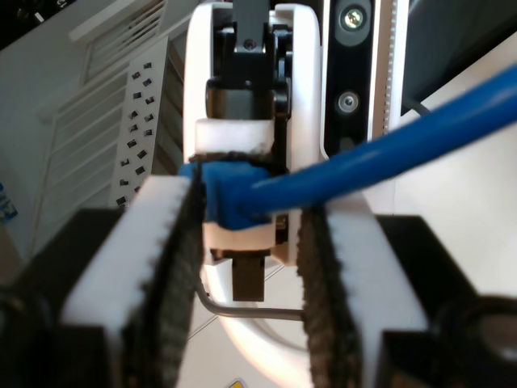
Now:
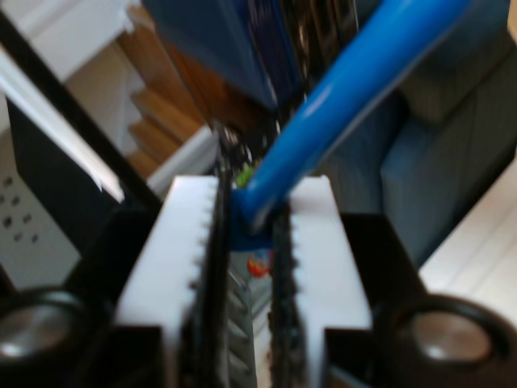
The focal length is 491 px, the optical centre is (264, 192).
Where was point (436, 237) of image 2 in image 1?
[428, 85]
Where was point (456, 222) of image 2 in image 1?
[451, 75]
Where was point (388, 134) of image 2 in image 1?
out of view
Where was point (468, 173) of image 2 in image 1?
[481, 19]
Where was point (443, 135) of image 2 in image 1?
out of view
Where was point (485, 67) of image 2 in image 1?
out of view
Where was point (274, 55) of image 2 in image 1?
out of view
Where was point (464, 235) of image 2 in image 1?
[454, 91]
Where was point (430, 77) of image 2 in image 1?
out of view
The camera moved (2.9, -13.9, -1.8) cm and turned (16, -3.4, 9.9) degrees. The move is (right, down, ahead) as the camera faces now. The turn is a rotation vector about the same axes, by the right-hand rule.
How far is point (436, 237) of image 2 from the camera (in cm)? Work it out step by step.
In image 1: (428, 85)
Lens distortion: small
Without the rotation = (428, 85) rotated by (-16, 3.4, -9.9) degrees = (447, 194)
Disparity in y = 194 - 237 = -43 px
Pixels from centre = 194 - 192 = 2 px
Depth = (focal length * move down - pixels from centre * move ahead) / disparity = (491 * (-13.9) - 2 * (-1.8)) / (-43) = (-6824.9 - (-3.6)) / (-43) = -6821.3 / (-43) = 158.6 cm
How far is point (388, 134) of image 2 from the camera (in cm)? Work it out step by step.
In image 1: out of view, so can't triangulate
Depth by eye ~ 115.1 cm
